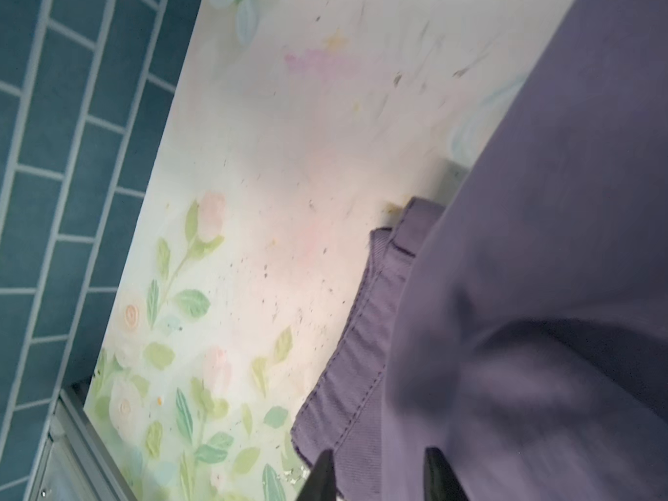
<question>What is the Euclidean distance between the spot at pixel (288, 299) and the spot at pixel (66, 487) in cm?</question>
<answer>43.2 cm</answer>
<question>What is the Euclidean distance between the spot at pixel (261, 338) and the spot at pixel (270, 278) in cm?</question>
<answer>4.7 cm</answer>
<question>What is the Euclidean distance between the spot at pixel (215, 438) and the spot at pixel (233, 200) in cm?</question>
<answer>19.9 cm</answer>
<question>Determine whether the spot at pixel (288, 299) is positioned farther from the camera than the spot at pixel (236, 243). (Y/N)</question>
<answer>N</answer>
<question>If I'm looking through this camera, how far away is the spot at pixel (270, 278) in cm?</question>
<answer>27.7 cm</answer>
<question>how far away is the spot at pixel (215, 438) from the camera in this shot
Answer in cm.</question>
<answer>29.9 cm</answer>
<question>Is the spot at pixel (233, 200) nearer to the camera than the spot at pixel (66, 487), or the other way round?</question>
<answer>the spot at pixel (233, 200)</answer>
